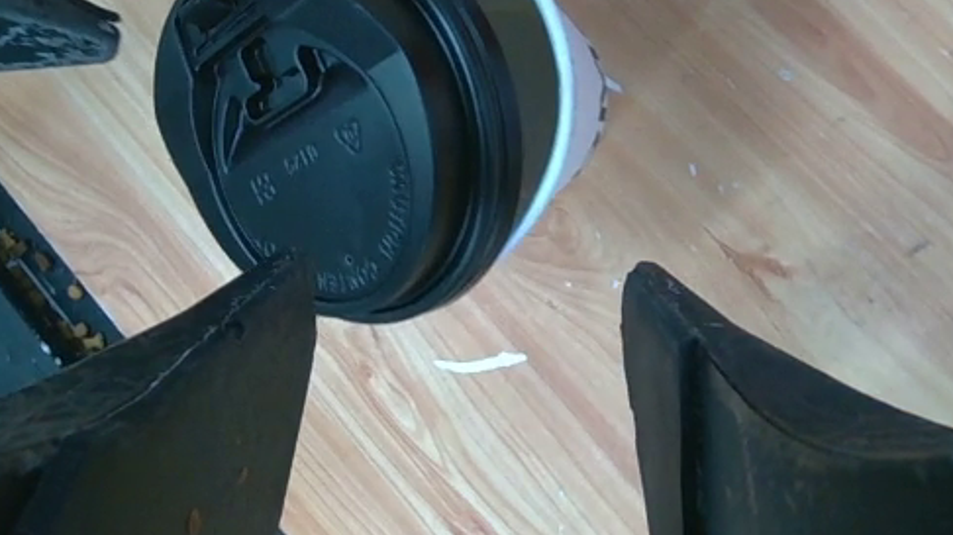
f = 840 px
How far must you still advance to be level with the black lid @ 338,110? Roughly 0.033 meters
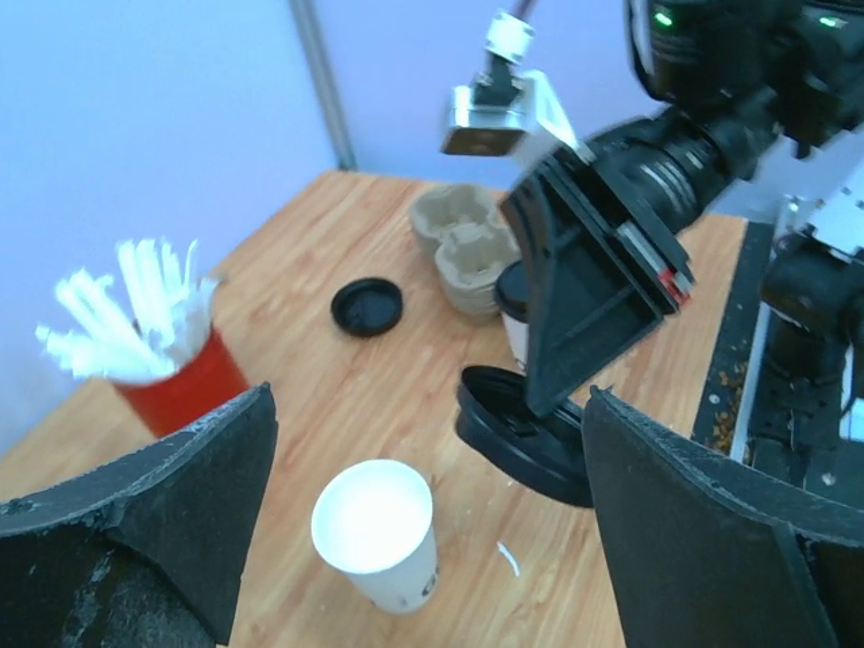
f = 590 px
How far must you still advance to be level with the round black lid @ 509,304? Roughly 0.285 meters
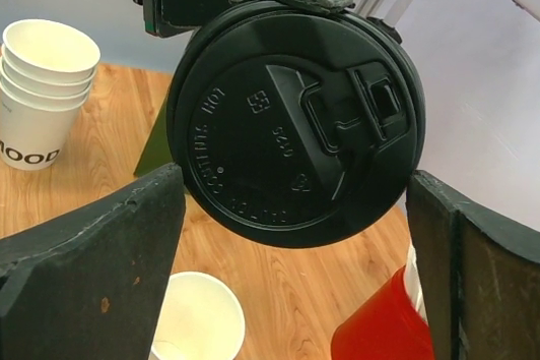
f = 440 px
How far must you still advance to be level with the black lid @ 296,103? Roughly 0.011 meters
